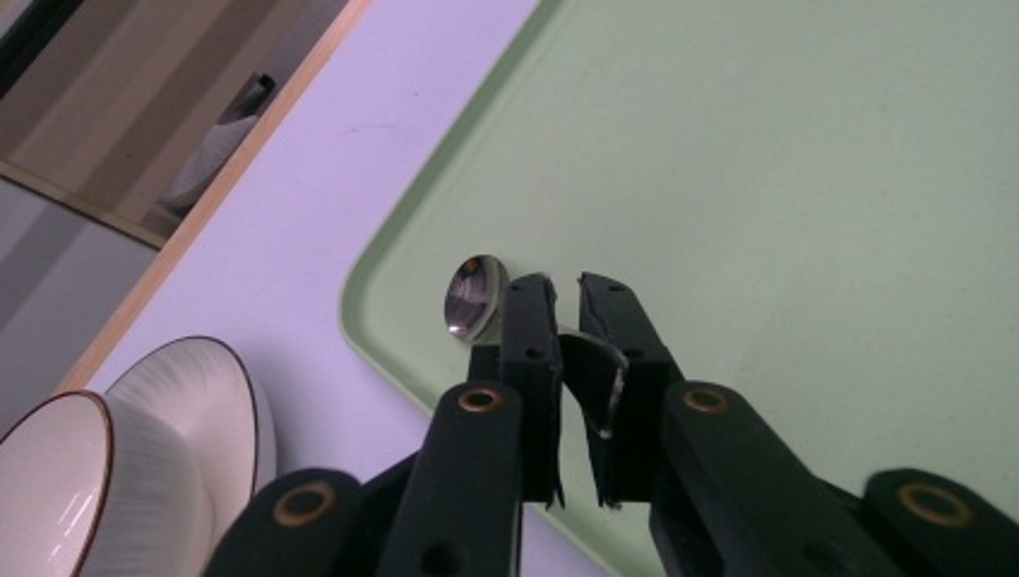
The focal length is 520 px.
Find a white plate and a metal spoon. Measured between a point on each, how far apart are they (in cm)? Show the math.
White plate: pixel (188, 383), depth ~ 28.3 cm
Metal spoon: pixel (479, 282), depth ~ 21.3 cm
Offset across the image ~ 17.2 cm
Depth offset = 28.3 - 21.3 = 7.0 cm
Total distance = sqrt(offset across the image**2 + depth offset**2) = sqrt(17.2**2 + 7.0**2) = 18.6 cm
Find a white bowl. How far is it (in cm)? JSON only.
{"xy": [104, 498], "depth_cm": 17.6}
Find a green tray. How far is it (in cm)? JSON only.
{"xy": [743, 155], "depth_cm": 19.2}
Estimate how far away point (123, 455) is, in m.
0.188
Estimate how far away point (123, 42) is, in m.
1.093
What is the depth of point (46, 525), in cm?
23.3
